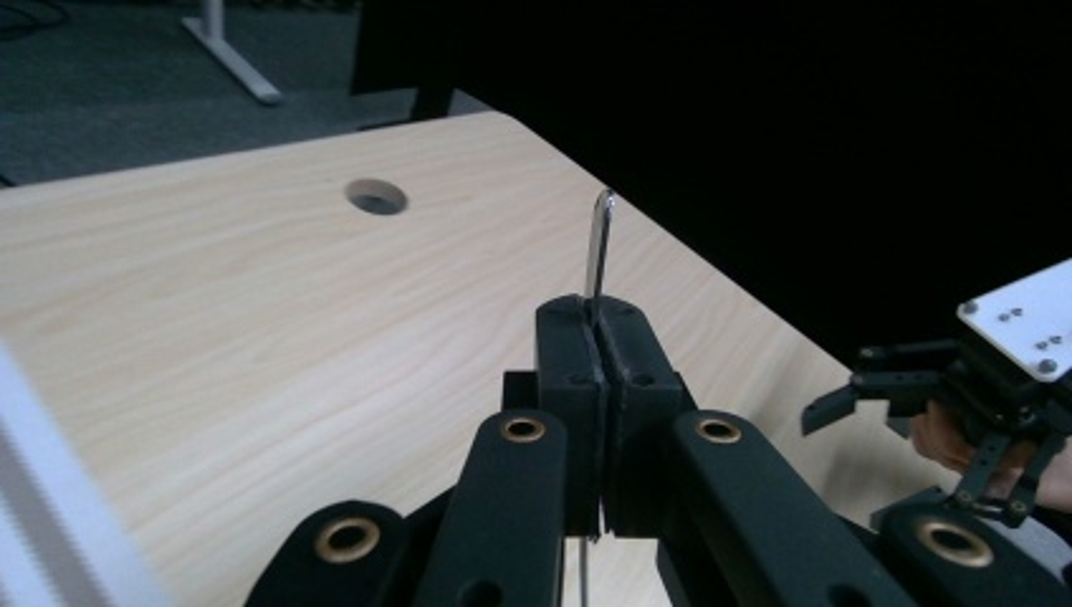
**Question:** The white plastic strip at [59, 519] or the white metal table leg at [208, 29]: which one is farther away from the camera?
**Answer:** white metal table leg

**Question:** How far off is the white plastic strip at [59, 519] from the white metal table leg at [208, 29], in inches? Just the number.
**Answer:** 78.8

